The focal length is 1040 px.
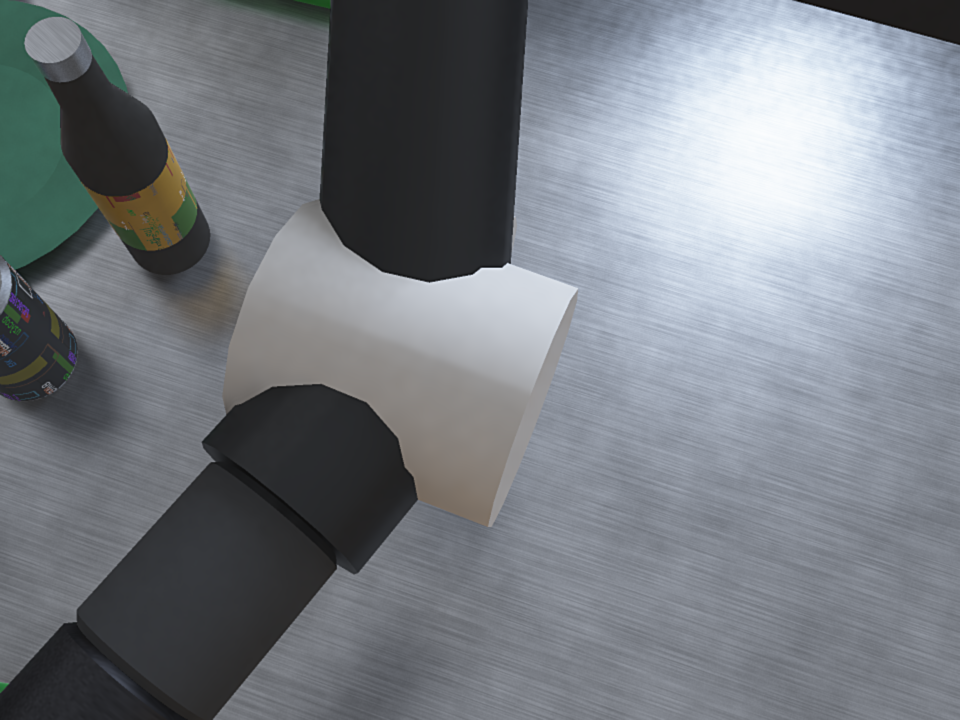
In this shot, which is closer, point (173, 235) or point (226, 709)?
point (226, 709)

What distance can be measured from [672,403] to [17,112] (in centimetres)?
54.7

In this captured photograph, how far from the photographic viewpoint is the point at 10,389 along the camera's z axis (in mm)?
703

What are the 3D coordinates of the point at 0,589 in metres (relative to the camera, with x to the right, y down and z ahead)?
(-0.315, 0.151, 0.685)

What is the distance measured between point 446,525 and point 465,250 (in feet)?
1.25

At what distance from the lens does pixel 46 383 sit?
71.4cm

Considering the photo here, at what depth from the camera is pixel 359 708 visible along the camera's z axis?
2.167 feet

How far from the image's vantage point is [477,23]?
1.139 ft

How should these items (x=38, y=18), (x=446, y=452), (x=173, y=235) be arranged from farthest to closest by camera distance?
(x=38, y=18) → (x=173, y=235) → (x=446, y=452)

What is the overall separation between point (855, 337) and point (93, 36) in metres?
0.63

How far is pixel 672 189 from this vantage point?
2.605 ft

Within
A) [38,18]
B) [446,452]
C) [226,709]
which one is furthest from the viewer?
[38,18]

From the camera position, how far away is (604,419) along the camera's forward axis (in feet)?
2.39

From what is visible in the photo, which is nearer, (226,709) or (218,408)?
(226,709)

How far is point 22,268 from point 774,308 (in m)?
0.55

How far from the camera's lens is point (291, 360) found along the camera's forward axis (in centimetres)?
34.2

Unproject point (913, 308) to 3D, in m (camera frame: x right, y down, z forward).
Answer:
(0.316, -0.037, 0.760)

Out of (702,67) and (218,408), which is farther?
(702,67)

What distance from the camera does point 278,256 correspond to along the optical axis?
34.7 cm

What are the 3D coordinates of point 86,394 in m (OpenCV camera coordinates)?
(-0.276, 0.024, 0.733)

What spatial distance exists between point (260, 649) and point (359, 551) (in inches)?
1.73

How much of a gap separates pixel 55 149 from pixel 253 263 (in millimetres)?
183

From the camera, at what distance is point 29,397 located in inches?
28.38
